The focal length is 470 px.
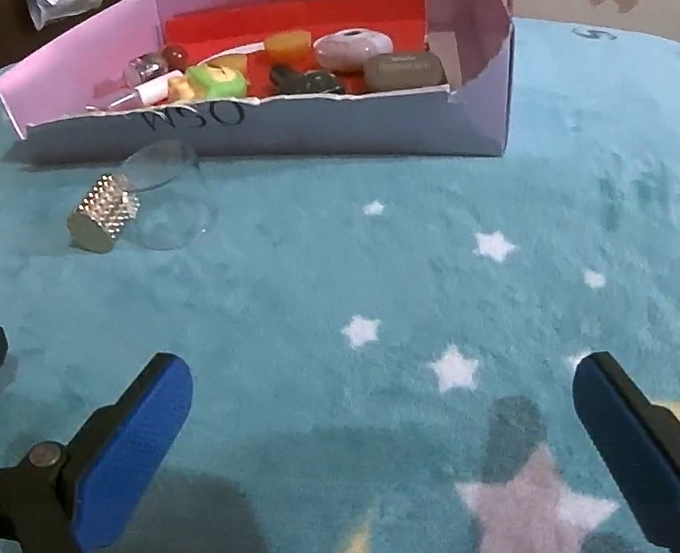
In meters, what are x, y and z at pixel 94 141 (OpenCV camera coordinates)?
(-0.146, -0.075, 0.237)

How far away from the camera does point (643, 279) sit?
150 mm

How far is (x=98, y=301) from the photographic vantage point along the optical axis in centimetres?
17.8

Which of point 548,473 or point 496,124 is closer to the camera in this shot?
point 548,473

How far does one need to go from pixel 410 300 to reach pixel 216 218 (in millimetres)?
99

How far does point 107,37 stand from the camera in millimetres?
324

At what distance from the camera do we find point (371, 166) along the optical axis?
219mm

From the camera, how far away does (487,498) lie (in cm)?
11.0

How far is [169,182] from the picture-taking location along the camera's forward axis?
0.177 meters

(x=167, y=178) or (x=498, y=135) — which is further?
(x=498, y=135)

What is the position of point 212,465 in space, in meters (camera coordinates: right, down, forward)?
(-0.038, 0.057, 0.127)

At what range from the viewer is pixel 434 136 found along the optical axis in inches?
8.19

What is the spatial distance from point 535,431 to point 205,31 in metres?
0.423

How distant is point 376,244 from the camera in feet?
0.598

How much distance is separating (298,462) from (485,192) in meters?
0.138

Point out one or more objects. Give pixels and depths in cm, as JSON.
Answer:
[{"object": "shallow pink box", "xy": [267, 138], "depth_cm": 22.3}, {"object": "teal tablecloth", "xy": [532, 229], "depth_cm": 17.7}, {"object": "gold studded cylinder", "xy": [104, 214], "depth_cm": 19.0}]

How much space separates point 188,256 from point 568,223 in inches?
6.35

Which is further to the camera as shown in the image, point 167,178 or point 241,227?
point 241,227
